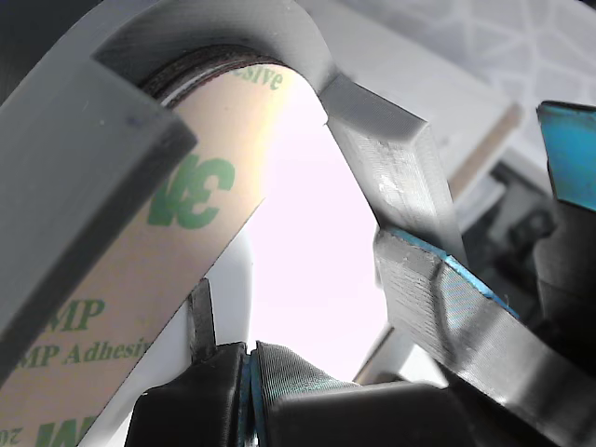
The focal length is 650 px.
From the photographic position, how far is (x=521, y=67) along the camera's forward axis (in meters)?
1.986

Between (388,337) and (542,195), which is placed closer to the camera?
(388,337)

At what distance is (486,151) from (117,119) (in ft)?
5.490

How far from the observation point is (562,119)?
0.154m

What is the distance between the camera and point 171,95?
0.277 feet

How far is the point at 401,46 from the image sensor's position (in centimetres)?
176.3

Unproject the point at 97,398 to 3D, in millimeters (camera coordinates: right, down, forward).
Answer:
(-37, 28, 103)

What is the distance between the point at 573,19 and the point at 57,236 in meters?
2.294

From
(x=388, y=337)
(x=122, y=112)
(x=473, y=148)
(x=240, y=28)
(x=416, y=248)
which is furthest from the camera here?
(x=473, y=148)

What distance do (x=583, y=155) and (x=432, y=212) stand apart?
0.054 metres

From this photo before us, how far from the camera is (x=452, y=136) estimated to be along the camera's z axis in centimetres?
163.9

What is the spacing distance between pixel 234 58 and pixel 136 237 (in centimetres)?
3.0

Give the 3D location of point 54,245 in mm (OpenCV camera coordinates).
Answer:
(-28, 1, 65)

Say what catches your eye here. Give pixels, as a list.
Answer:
- protective film (141,308)

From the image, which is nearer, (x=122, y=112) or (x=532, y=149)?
(x=122, y=112)

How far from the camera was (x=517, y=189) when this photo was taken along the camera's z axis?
79.78 inches

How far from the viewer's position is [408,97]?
1.674 metres

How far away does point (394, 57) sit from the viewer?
5.692 feet
